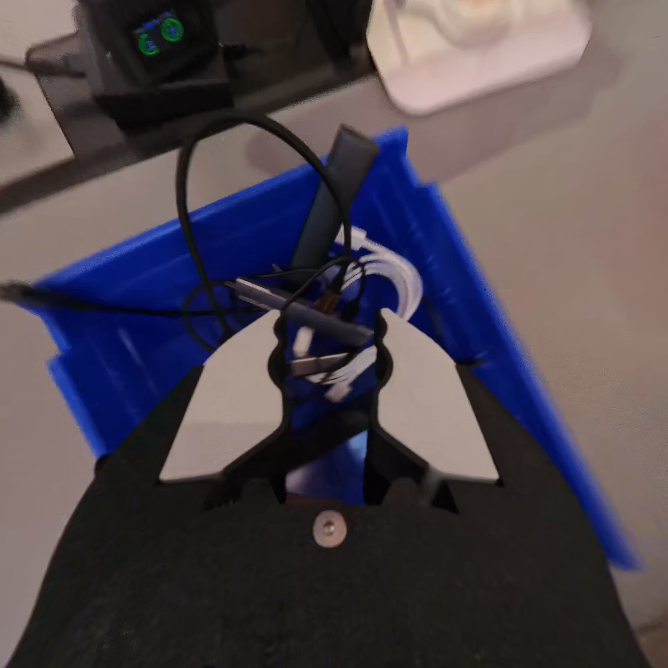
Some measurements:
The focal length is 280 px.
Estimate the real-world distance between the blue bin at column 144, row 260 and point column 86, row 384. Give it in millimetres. around 68 mm
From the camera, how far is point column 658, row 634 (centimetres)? around 26.7 cm
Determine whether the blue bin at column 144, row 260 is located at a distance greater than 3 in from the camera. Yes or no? yes
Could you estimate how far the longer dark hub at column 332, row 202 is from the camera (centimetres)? around 15.6 cm
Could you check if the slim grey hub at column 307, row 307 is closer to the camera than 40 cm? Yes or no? yes
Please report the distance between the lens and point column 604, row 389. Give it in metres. around 0.272 m
